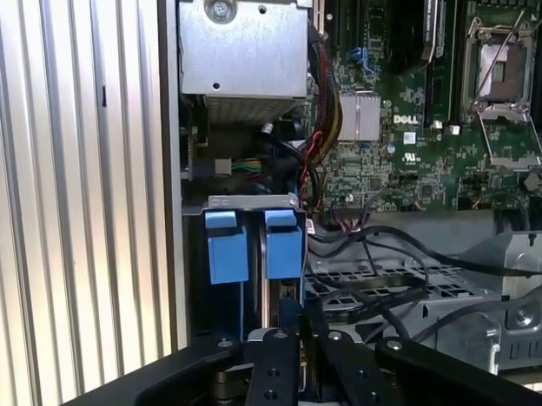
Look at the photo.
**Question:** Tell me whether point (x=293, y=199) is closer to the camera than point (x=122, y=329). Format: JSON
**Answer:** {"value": true}

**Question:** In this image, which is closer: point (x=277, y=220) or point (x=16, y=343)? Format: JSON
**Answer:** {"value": "point (x=277, y=220)"}

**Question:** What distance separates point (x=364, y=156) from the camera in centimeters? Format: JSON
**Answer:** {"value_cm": 33.9}

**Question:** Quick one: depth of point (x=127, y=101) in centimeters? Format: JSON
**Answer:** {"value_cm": 30.6}

